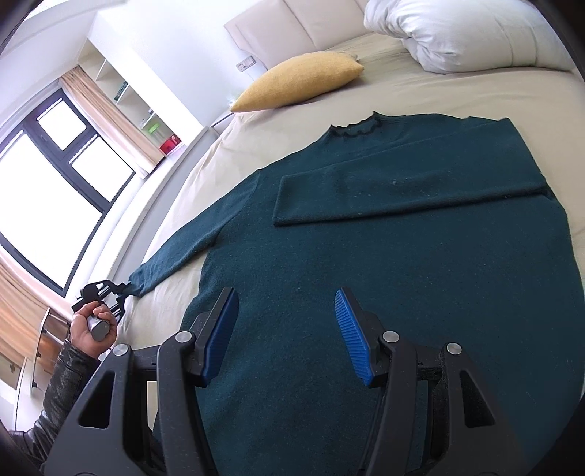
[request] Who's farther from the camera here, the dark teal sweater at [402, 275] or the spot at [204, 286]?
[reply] spot at [204, 286]
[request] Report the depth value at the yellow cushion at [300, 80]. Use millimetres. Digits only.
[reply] 548
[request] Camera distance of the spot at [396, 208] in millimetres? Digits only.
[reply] 221
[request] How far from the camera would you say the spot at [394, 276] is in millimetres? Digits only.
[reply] 188
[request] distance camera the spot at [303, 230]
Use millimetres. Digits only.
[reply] 284
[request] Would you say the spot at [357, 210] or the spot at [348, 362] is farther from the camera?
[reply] spot at [357, 210]
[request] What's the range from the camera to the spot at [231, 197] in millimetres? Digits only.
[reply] 439
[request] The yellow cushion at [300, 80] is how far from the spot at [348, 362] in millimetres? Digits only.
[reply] 683
